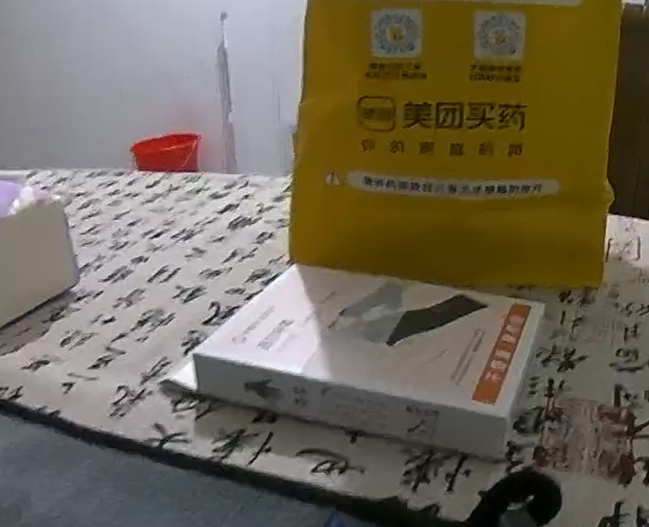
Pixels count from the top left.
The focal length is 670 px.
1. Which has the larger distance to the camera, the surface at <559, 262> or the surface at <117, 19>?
I think the surface at <117, 19>.
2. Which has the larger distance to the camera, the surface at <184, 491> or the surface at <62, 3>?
I think the surface at <62, 3>.
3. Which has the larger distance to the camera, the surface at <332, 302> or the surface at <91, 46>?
I think the surface at <91, 46>.
